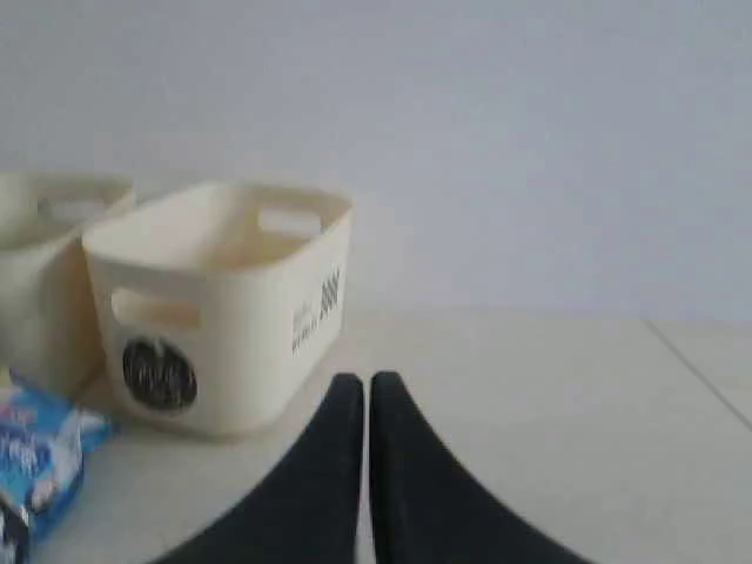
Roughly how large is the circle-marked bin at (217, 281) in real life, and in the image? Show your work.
Actual size ≈ 24.0 cm
Edge pixels: (94, 297), (340, 319)
Size in the image = √((340 - 94)² + (319 - 297)²) = 247 px
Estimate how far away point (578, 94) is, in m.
0.615
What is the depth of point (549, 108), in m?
0.621
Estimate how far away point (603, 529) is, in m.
0.405
